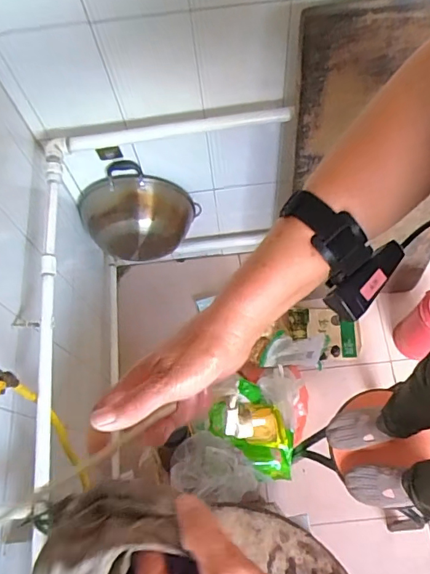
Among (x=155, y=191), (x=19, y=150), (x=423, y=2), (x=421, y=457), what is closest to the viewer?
(x=423, y=2)

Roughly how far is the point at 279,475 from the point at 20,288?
0.86 metres

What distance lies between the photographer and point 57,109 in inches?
46.16

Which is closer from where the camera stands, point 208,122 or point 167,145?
point 208,122

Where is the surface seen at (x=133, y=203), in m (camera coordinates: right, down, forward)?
(-0.234, -0.239, 1.344)

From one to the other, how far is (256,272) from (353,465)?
943 mm

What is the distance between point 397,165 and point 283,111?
86.8cm

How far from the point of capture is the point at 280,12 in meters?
0.98

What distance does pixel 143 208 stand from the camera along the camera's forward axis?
1.36 metres

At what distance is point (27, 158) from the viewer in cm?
125.4

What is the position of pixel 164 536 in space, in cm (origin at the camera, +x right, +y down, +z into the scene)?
(-3.0, 14.9, 27.8)

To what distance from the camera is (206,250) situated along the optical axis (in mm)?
1812

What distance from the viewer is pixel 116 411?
0.32 m

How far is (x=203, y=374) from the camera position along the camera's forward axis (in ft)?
1.08

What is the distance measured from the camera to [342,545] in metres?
1.45

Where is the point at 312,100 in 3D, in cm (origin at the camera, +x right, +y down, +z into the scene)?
(21.0, -40.2, 101.0)

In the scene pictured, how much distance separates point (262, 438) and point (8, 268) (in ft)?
2.73

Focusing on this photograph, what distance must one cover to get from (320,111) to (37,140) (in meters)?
0.72

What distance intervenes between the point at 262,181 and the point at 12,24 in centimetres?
77.0

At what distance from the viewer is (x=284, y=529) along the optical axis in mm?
742

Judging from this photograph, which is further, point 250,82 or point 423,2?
point 250,82

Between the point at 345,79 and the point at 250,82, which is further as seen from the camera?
the point at 250,82

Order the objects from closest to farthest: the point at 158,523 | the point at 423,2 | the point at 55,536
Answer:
the point at 158,523, the point at 55,536, the point at 423,2
